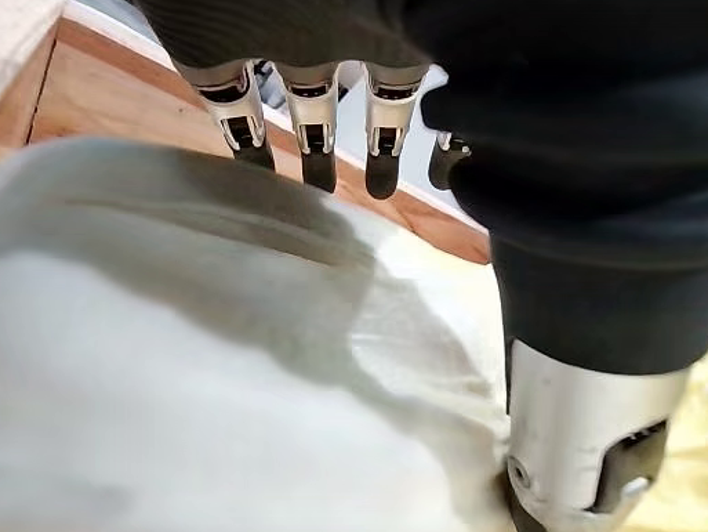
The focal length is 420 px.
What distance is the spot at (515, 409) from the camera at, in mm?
81
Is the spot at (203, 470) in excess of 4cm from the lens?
yes
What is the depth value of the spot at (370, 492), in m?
0.085
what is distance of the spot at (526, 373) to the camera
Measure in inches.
2.9
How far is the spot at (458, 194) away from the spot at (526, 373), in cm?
3.6
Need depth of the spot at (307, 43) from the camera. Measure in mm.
86
